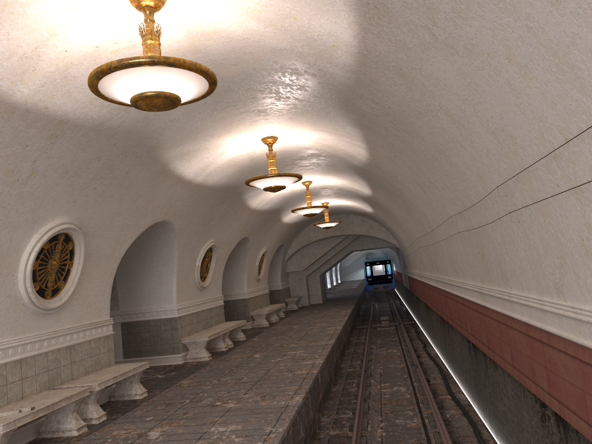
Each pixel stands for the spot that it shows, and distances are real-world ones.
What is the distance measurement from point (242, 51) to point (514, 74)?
3168mm

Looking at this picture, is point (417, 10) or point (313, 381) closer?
point (417, 10)

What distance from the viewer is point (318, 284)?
2546cm

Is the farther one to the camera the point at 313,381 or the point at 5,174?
the point at 313,381

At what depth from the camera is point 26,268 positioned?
6121 mm

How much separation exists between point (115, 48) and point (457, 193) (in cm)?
400

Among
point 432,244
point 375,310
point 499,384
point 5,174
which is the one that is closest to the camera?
point 5,174

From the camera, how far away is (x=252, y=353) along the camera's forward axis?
11.1 m

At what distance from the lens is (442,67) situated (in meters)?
3.69

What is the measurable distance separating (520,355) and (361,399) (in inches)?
210

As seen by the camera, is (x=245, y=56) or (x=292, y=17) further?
(x=245, y=56)

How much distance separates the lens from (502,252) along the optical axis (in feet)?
16.7

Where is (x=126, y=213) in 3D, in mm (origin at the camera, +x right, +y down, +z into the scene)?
(-2667, -132, 8086)

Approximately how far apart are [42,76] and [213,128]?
3200 mm

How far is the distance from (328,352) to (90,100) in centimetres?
679

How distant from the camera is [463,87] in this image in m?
3.65

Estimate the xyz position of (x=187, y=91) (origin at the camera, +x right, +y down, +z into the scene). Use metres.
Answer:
(-0.87, -1.05, 4.10)

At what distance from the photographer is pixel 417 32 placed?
3.51 meters

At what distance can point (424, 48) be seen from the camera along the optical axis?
3661mm

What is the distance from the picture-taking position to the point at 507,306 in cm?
528

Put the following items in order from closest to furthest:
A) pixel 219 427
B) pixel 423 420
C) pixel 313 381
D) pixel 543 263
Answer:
pixel 543 263 → pixel 219 427 → pixel 313 381 → pixel 423 420

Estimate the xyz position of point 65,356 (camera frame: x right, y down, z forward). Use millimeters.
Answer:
(-3128, 1828, 6944)

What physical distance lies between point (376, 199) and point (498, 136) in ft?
35.4
